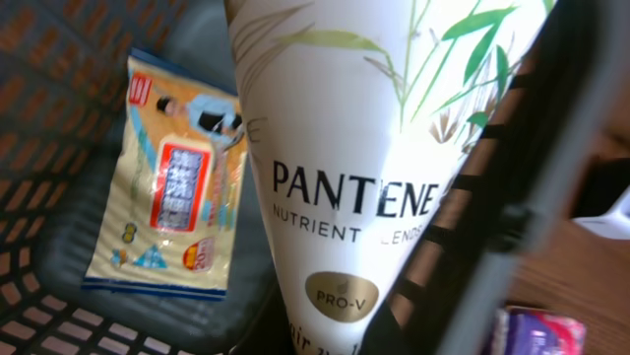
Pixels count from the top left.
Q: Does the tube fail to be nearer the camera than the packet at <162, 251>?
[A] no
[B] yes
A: A
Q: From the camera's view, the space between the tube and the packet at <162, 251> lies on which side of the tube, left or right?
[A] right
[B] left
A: B
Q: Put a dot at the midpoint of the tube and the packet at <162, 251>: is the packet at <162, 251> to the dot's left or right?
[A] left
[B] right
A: A
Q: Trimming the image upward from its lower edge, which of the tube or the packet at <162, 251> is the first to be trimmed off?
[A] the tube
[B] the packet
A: B
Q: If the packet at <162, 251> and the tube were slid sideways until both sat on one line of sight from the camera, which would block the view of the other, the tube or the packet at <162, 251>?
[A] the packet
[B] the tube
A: B
